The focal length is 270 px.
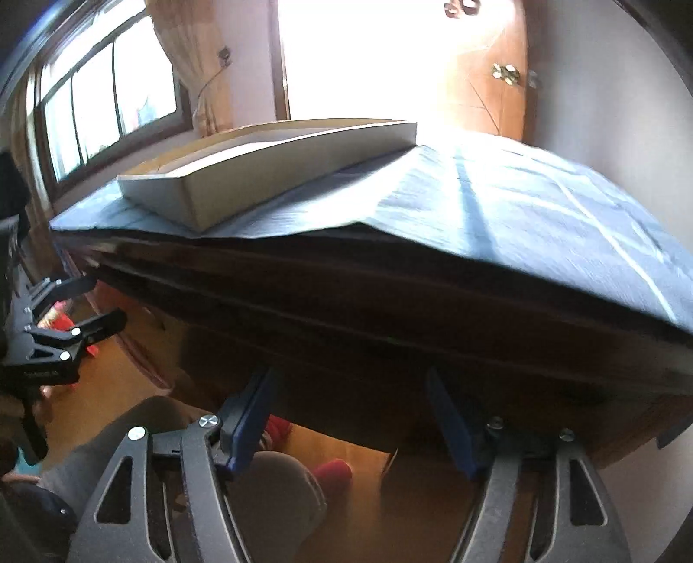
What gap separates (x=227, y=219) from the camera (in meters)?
0.113

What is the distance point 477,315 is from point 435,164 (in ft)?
0.448

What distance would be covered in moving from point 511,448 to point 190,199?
0.490 ft

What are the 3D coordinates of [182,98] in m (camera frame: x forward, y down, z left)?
(0.990, -1.163, 0.970)

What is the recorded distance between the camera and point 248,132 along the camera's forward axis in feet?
1.122

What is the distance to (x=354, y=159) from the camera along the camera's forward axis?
6.87 inches

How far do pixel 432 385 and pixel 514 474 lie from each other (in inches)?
2.06

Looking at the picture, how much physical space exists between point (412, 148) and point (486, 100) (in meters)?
0.892

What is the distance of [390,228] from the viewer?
3.08 inches

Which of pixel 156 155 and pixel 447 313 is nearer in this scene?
pixel 447 313

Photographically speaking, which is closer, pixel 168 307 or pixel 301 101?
pixel 168 307

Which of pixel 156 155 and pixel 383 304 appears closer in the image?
pixel 383 304

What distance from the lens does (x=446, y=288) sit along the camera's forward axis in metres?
0.078

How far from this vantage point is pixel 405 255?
78 millimetres

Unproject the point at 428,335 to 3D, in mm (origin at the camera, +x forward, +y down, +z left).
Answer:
(91, 13, -28)

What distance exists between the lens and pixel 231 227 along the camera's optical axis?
0.104m

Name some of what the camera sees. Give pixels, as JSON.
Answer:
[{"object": "window", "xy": [113, 100]}]

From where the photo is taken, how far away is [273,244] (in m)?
0.091
